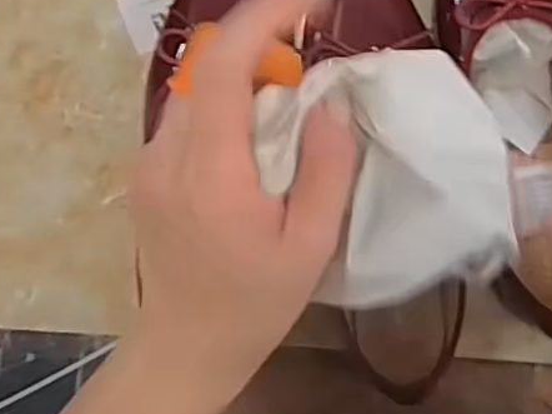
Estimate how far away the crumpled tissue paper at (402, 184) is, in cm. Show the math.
Opposite edges: (259, 179), (510, 181)
Actual size: about 8.9 cm
Size in the image = sqrt((510 - 259)^2 + (181 - 179)^2) = 251 px
Focal length: about 730 px
Depth = focal length * actual size / size in the image = 730 * 8.9 / 251 = 25.9 cm
